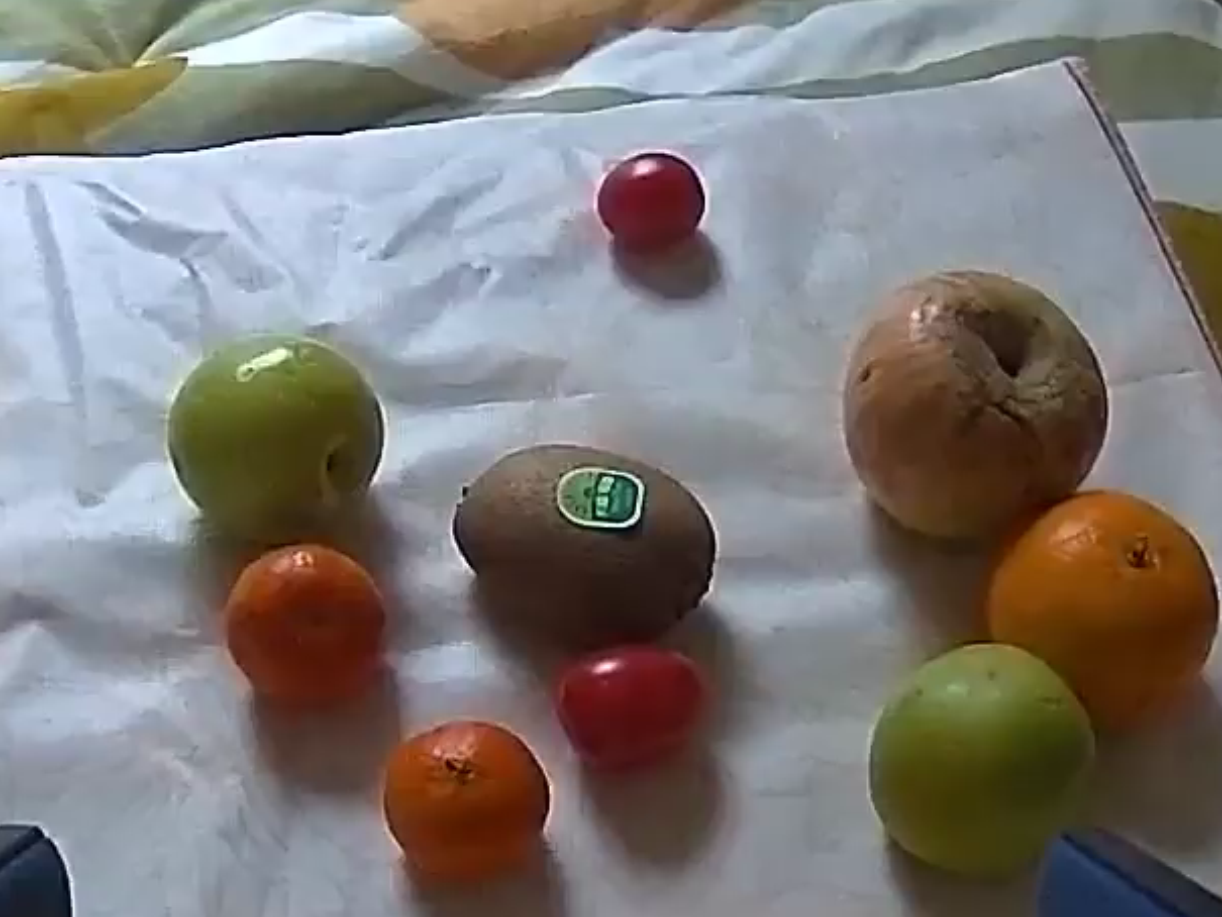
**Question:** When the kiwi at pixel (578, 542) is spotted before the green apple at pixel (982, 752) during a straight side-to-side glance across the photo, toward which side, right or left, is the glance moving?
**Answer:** right

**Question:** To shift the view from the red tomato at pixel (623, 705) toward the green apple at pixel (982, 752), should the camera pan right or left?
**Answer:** right

